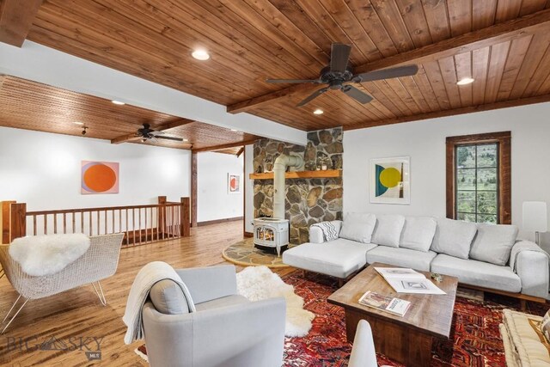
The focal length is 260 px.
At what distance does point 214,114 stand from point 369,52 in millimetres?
2223

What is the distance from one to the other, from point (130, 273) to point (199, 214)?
4690 mm

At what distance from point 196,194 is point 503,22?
313 inches

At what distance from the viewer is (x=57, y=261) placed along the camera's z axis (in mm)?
2508

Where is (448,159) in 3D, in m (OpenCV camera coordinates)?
(2.76, -0.38, 4.17)

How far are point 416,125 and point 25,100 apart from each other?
5934mm

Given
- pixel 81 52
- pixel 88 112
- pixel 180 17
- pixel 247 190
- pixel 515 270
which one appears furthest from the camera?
pixel 247 190

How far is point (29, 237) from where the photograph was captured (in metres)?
2.50

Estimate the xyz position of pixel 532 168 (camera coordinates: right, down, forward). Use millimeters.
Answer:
(3520, -200, 3586)

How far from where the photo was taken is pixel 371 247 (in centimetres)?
392

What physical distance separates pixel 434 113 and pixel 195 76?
3.73 metres

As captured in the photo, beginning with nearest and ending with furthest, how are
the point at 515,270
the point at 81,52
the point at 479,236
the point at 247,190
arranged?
the point at 81,52
the point at 515,270
the point at 479,236
the point at 247,190

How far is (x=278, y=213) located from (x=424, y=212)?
2.59 m

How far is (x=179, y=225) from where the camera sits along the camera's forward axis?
6793 mm

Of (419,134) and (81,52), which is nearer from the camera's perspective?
(81,52)

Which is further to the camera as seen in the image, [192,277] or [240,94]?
[240,94]

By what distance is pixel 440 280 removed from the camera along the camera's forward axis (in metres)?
2.62

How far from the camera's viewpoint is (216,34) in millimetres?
2100

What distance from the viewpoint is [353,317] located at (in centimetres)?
224

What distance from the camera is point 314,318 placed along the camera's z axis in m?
2.69

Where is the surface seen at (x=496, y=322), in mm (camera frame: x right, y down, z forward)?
(2206, 1388, 2613)

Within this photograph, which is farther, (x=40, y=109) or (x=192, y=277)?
(x=40, y=109)

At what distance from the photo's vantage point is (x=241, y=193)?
34.0ft
